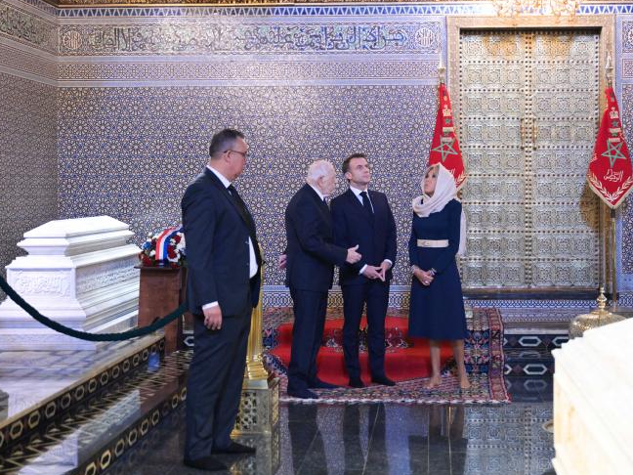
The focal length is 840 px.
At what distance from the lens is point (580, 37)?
315 inches

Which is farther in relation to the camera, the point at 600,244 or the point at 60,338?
the point at 600,244

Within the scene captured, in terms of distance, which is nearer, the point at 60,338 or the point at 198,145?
the point at 60,338

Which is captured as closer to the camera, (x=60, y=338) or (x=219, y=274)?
(x=219, y=274)

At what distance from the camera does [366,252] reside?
5816 millimetres

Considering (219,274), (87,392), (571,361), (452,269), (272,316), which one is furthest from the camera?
(272,316)

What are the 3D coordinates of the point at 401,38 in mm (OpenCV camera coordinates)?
(810, -1883, 7962)

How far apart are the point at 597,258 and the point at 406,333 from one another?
7.79 feet

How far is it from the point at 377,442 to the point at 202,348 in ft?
3.87

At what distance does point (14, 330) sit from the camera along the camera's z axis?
6.06m

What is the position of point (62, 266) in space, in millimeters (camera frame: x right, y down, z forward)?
(-1876, 213, 6274)

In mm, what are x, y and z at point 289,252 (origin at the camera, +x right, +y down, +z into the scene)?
(-178, 100, 5590)

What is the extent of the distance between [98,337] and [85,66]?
428 cm

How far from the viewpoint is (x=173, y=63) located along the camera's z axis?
812 centimetres

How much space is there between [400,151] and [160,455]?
176 inches

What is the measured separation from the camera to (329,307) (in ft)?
26.4

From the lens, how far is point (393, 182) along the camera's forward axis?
26.3ft

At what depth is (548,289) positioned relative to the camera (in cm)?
804

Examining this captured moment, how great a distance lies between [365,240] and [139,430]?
2079 millimetres

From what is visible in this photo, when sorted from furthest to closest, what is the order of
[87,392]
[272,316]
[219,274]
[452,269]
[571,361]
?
[272,316] > [452,269] > [87,392] > [219,274] > [571,361]

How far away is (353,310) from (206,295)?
2051 mm

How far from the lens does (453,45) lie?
26.0 feet

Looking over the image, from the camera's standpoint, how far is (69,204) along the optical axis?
8.23m
